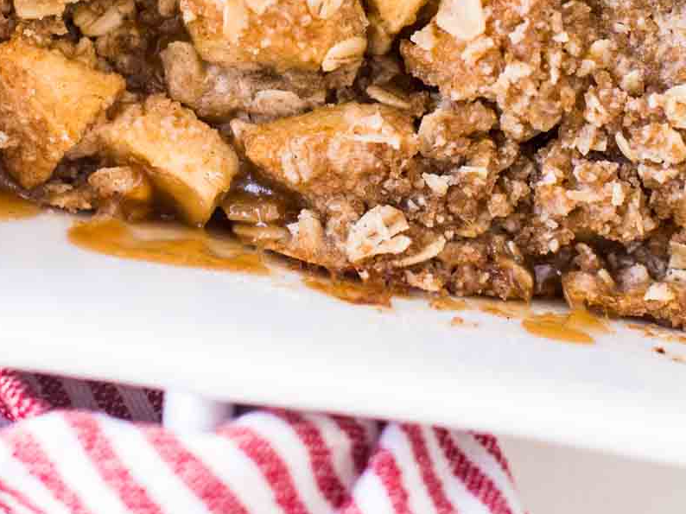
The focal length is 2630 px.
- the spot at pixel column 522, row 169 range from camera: 15.4 inches
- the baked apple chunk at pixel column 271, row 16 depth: 15.1 inches
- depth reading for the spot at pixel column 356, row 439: 15.4 inches
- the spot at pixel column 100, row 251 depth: 15.2 inches
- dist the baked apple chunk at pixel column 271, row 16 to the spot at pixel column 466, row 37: 1.1 inches
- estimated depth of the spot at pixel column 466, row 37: 15.2 inches
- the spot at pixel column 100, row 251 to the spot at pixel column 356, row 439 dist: 1.9 inches
